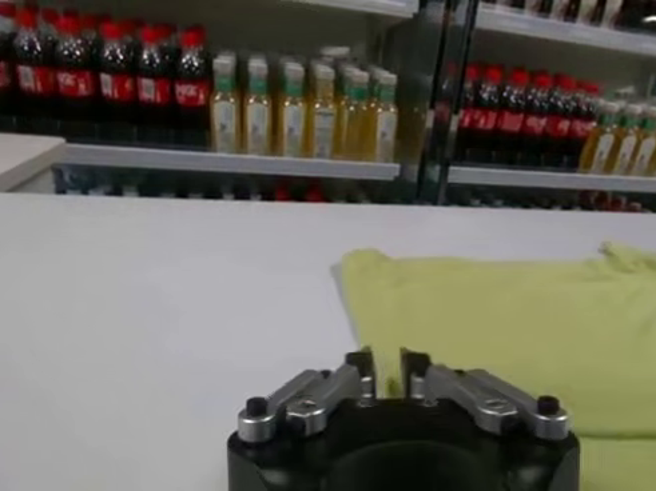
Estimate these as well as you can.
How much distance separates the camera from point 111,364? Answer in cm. 25.3 centimeters
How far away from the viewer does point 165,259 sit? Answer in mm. 371 millimeters
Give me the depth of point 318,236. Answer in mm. 440 millimeters
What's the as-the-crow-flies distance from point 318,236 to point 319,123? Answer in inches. 24.2 inches
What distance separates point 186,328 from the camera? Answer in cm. 28.9 centimeters
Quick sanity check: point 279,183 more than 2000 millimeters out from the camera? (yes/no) no
